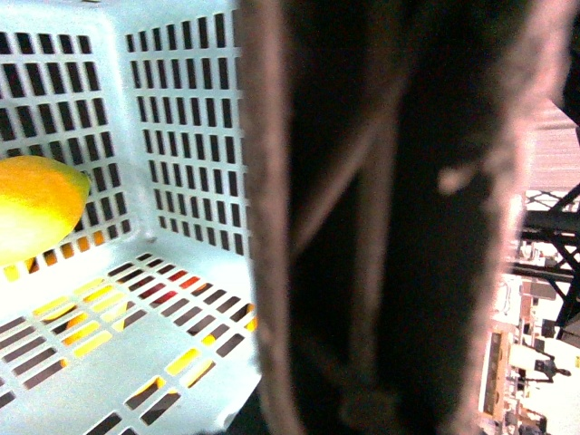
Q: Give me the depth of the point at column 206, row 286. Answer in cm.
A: Roughly 30.6cm from the viewpoint.
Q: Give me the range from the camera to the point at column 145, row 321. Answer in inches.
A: The point at column 145, row 321 sits about 10.6in away.
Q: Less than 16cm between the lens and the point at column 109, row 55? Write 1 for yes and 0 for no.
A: 0
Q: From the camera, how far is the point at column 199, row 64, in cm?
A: Roughly 25.8cm.
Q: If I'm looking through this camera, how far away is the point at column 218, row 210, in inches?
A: The depth is 11.8in.
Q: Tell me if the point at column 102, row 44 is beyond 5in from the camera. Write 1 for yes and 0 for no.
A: 1
